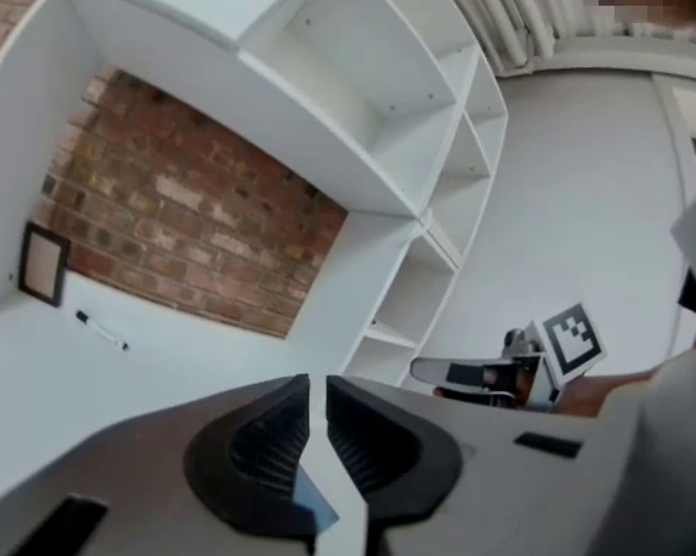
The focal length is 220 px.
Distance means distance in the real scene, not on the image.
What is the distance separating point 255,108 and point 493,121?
0.842 metres

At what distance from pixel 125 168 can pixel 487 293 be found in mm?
1230

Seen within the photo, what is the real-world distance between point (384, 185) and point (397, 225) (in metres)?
0.115

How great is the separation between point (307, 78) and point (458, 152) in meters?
0.485

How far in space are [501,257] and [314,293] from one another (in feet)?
2.604

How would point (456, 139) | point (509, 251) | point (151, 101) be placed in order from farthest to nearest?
point (509, 251) > point (456, 139) > point (151, 101)

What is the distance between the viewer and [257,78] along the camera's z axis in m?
0.194

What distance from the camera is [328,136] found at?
28.5 centimetres

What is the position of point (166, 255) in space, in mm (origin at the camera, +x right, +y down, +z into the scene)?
(-434, -51, 413)

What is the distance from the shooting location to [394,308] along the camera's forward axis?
2.349 ft

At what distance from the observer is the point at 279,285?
0.627 metres

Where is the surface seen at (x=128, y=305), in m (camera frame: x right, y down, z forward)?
(-0.468, 0.067, 0.325)

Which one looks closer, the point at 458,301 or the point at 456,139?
the point at 456,139

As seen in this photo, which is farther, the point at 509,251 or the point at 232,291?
the point at 509,251

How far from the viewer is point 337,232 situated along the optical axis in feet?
2.260

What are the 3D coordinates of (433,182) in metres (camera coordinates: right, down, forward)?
(0.184, -0.199, 0.428)

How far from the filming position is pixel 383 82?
0.445 metres

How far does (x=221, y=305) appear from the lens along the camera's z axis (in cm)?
53.5

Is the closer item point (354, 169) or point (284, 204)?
point (354, 169)

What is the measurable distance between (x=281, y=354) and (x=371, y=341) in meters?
0.304

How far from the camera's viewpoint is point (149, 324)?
363mm

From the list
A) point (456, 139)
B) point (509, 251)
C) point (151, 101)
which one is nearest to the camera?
point (151, 101)

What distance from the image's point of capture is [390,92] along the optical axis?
0.471 m
